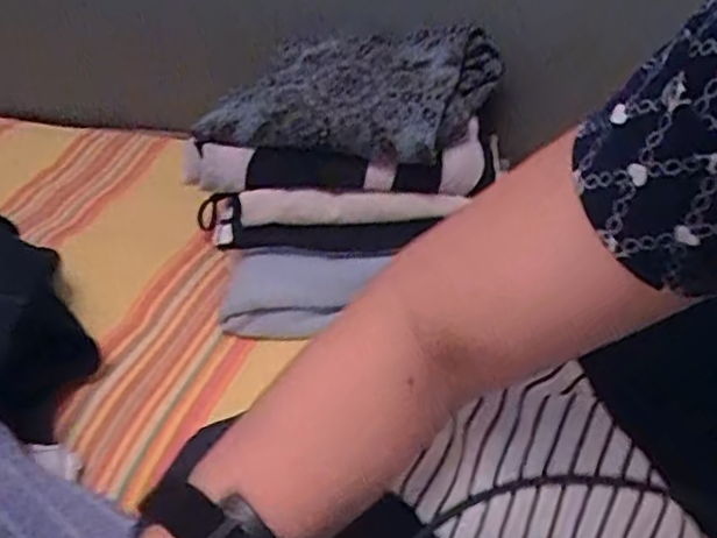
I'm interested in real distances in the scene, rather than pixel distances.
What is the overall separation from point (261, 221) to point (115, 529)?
264mm

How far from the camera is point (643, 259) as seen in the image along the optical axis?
25.4 cm

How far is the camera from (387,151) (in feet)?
1.883

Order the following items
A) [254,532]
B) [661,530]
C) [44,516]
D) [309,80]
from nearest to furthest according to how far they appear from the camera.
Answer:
[254,532], [661,530], [44,516], [309,80]

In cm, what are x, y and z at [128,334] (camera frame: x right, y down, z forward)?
(-19.5, 5.6, 62.2)

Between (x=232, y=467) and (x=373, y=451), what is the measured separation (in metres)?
0.060

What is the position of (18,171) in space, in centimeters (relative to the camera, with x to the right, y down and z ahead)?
(-43.2, -12.3, 92.8)

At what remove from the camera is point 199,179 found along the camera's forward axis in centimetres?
63.5

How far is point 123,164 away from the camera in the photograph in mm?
816

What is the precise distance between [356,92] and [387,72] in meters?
0.039

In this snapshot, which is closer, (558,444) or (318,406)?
(318,406)

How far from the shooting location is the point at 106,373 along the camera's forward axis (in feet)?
1.926

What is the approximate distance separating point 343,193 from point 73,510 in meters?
0.305

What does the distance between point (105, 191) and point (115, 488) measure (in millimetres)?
375

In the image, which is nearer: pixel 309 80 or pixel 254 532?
pixel 254 532

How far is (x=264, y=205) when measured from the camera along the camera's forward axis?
0.603 m

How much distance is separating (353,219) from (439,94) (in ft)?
0.403

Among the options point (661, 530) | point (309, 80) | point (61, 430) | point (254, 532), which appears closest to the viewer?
point (254, 532)

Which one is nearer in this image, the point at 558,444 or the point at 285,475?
the point at 285,475

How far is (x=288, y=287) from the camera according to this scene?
611 mm

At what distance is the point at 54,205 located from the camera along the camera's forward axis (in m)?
0.764

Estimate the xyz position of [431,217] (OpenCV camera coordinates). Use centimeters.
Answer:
(6.1, -4.3, 61.2)

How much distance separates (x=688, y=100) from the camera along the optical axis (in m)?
0.235
